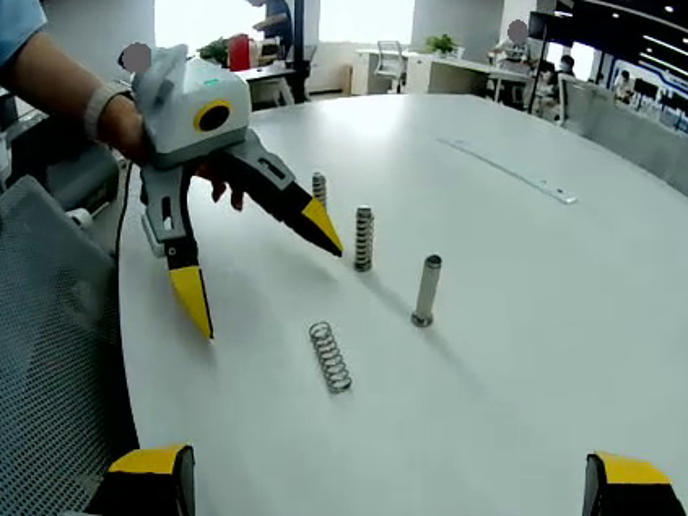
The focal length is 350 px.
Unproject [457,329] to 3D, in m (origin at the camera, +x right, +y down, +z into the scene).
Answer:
(0.088, 0.055, 0.253)

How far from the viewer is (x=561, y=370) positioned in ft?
0.705

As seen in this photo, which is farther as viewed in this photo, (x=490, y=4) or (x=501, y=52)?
(x=490, y=4)

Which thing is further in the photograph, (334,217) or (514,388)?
(334,217)

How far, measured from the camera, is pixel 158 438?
178 millimetres

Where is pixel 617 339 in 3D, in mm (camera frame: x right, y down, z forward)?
(246, 69, 234)

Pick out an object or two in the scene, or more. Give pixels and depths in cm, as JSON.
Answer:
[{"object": "bare metal pin", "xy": [426, 292], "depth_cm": 24.1}, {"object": "loose spring", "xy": [330, 357], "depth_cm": 22.9}]

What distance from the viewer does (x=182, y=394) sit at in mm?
207

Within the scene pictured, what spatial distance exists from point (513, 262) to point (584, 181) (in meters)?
0.383

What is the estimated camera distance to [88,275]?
290 mm

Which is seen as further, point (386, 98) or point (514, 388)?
point (386, 98)

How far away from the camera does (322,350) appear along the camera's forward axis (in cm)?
23.4

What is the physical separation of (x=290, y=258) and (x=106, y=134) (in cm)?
21.5

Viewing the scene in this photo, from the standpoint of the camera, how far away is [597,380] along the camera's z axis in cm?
20.3

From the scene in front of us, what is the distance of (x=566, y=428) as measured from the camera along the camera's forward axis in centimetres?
17.6

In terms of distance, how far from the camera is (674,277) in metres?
0.306

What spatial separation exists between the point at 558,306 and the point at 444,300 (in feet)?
0.368

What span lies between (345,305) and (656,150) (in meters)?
1.071
